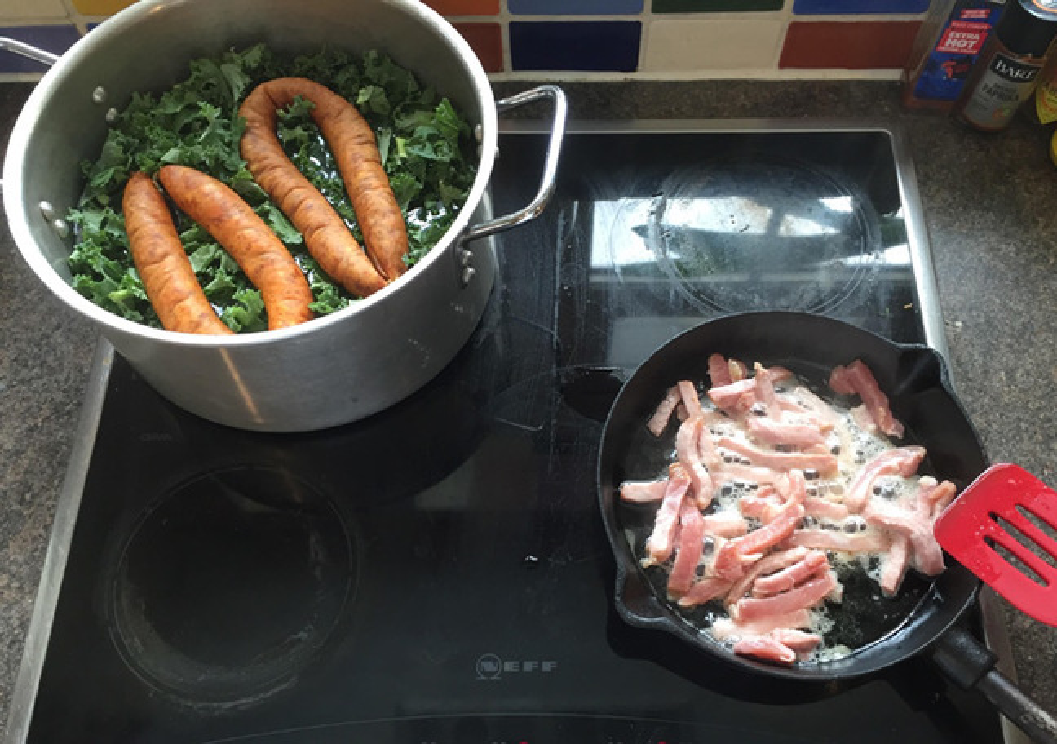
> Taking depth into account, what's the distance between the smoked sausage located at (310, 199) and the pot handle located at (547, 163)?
0.173m
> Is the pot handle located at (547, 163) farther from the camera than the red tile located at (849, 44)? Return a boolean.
false
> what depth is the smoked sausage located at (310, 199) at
0.906m
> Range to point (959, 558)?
0.820m
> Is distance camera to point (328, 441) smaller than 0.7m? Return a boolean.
false
